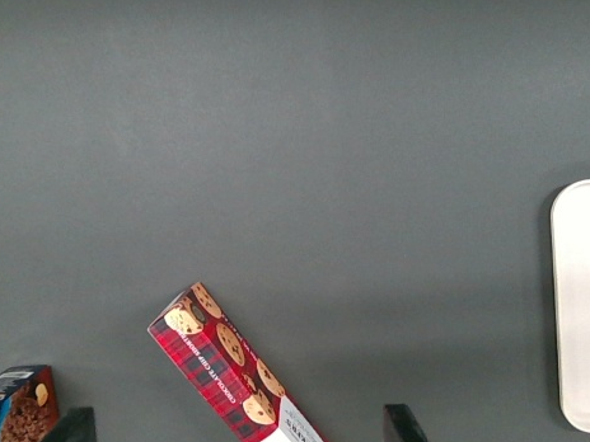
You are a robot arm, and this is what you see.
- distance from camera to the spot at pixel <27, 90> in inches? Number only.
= 19.3
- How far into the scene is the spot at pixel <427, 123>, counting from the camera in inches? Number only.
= 19.7
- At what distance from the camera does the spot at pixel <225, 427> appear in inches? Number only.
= 20.5
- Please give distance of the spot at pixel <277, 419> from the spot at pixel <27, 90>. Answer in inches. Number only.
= 16.0
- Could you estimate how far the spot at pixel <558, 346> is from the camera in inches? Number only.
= 20.4
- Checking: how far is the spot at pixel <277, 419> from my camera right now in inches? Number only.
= 17.4
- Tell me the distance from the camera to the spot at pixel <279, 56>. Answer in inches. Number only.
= 19.4
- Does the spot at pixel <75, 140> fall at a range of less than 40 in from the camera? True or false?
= true
